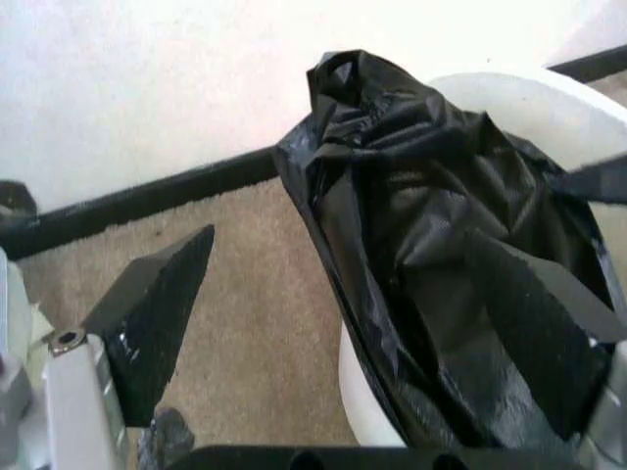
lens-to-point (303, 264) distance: 49.4 cm
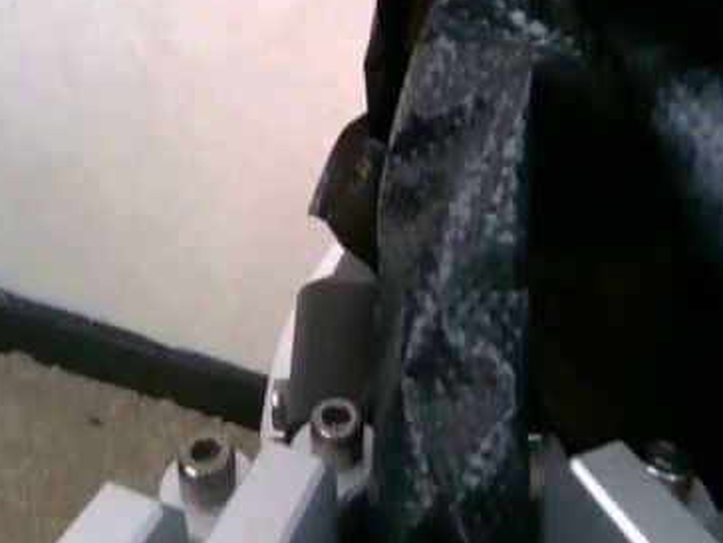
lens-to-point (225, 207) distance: 45.8 cm
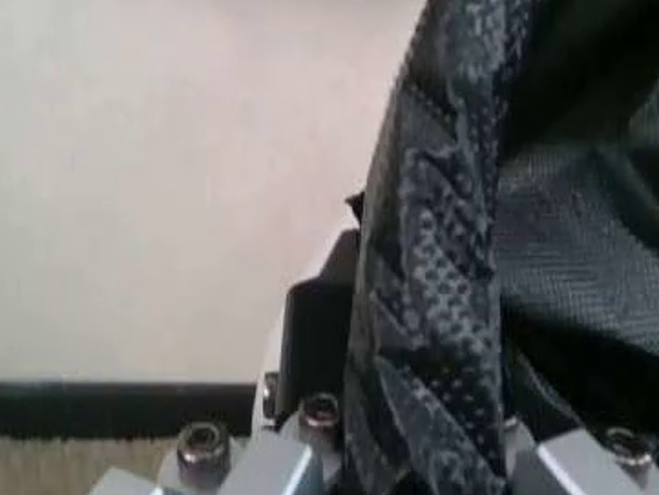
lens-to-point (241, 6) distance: 43.2 cm
